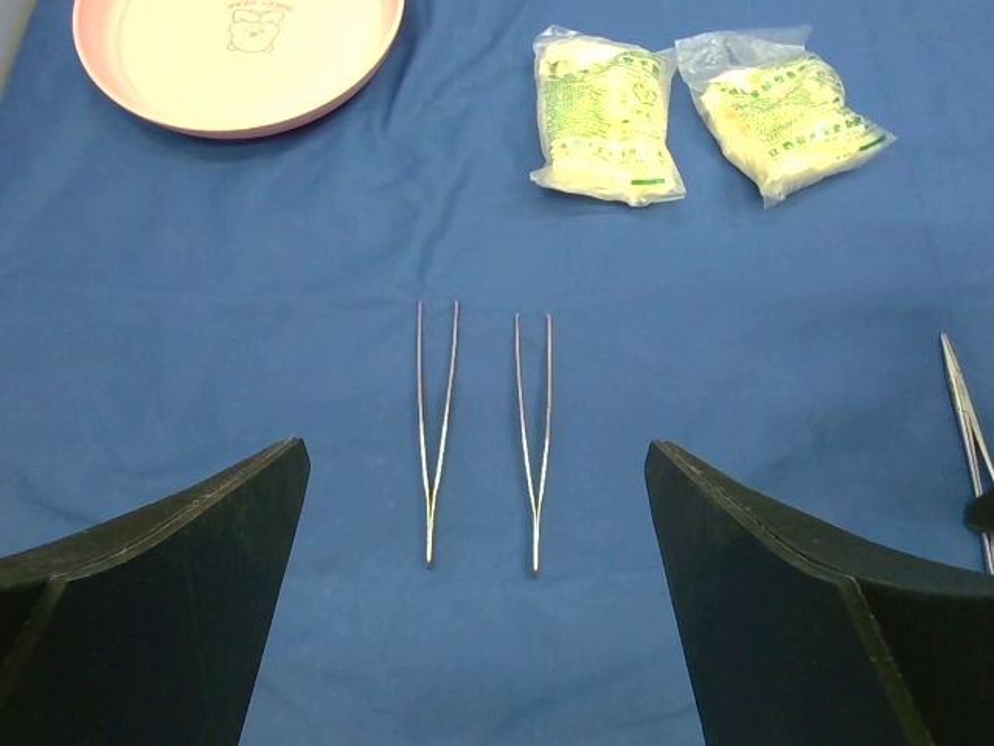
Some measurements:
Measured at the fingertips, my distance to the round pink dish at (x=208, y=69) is 37 cm.
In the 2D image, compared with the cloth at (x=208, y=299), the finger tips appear lower.
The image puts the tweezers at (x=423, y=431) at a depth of 31 cm.
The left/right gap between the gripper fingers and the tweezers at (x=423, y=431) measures 3 cm to the left.
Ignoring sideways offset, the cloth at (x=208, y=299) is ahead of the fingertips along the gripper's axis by 17 cm.
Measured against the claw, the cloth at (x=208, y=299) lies left.
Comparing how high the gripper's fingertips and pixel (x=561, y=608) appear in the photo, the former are higher.
